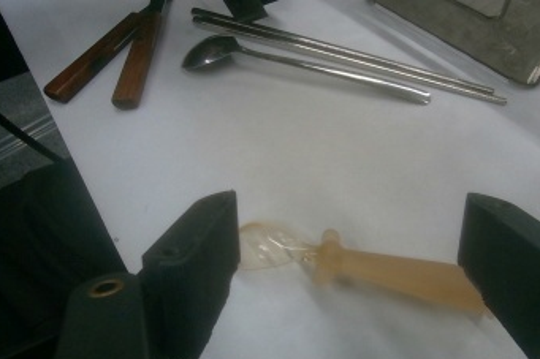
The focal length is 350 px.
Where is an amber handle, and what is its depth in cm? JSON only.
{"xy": [60, 90], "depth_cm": 24.1}
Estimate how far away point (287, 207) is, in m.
0.187
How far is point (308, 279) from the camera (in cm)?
16.6
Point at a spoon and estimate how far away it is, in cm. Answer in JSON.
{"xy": [216, 48], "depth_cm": 24.4}
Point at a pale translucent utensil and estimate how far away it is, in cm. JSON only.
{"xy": [433, 280], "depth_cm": 14.8}
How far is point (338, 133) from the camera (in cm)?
20.9
